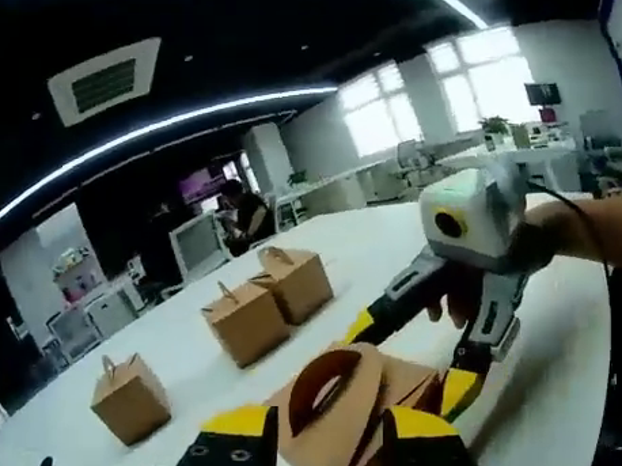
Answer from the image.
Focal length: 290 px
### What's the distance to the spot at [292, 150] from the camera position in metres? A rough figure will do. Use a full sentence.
The spot at [292, 150] appears at a camera distance of 6.8 m.

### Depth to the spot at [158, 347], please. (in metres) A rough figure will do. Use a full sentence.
In this image, the depth of the spot at [158, 347] is roughly 0.6 m.

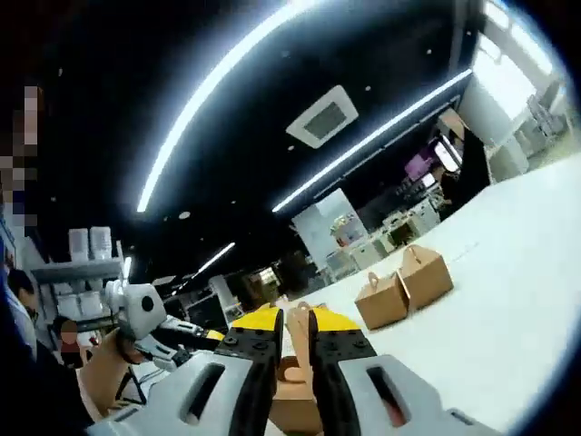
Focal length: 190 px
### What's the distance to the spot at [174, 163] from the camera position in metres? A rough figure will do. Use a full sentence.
The spot at [174, 163] appears at a camera distance of 2.0 m.

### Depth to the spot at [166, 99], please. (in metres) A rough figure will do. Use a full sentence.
In this image, the depth of the spot at [166, 99] is roughly 1.2 m.

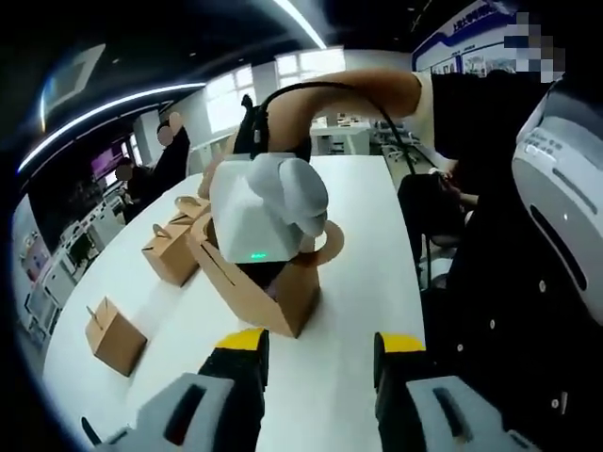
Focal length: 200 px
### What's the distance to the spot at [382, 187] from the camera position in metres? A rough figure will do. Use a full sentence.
The spot at [382, 187] appears at a camera distance of 0.5 m.

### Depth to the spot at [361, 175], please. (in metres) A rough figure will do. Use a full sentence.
In this image, the depth of the spot at [361, 175] is roughly 0.6 m.

